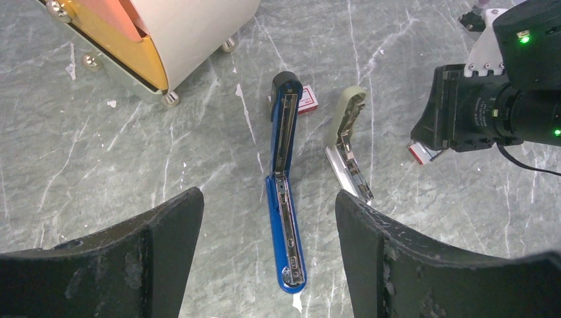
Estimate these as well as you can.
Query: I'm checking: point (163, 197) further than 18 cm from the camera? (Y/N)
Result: Y
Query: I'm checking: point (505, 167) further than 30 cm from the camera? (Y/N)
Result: Y
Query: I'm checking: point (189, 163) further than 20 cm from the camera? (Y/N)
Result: Y
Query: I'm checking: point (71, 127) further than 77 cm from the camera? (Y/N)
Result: N
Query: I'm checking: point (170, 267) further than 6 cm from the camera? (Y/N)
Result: Y
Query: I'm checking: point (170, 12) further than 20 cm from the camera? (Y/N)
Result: Y
